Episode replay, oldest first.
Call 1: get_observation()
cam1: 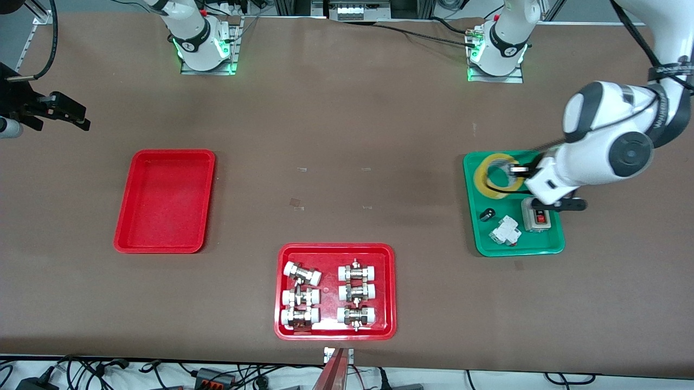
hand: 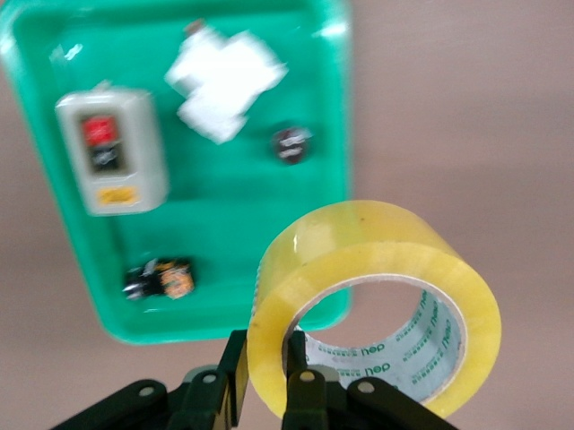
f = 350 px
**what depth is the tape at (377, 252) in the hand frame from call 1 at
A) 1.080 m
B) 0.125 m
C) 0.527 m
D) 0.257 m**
B) 0.125 m

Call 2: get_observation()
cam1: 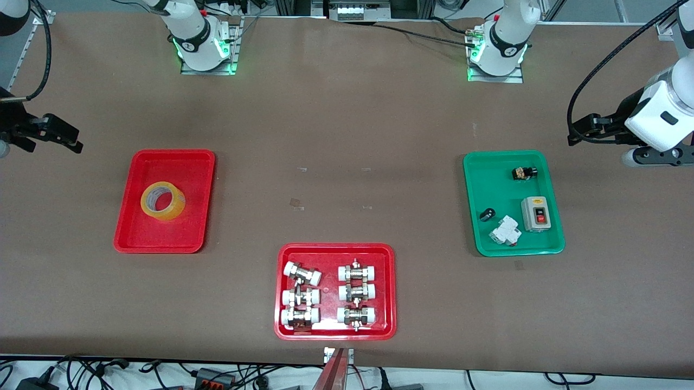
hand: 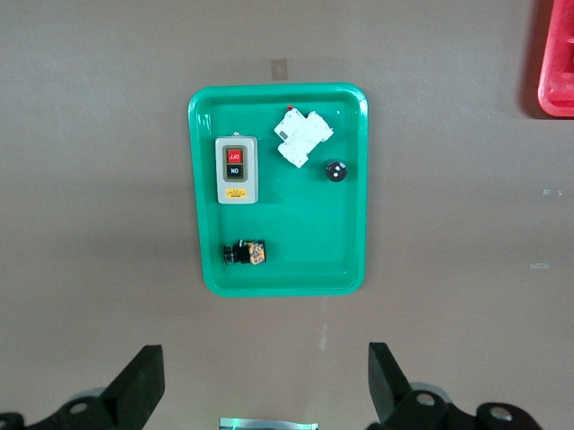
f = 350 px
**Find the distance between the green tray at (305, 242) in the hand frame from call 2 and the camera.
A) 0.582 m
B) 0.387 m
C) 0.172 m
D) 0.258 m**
A) 0.582 m

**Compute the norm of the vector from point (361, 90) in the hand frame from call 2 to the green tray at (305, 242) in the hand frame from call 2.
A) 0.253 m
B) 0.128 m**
A) 0.253 m

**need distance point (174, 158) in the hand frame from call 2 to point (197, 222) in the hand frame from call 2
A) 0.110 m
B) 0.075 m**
A) 0.110 m

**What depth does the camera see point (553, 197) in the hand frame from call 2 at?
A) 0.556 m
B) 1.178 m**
A) 0.556 m

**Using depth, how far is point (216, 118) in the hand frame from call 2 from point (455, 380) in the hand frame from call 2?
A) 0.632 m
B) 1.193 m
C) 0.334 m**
A) 0.632 m

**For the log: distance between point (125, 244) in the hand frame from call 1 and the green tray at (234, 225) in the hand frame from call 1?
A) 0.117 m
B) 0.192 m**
A) 0.117 m

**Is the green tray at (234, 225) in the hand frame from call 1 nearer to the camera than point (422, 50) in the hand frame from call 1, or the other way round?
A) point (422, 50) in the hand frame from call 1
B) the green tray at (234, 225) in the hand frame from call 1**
A) point (422, 50) in the hand frame from call 1

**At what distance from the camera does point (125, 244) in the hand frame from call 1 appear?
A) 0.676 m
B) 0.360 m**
B) 0.360 m

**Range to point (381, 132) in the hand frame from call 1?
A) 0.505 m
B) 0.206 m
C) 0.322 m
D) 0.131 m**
C) 0.322 m

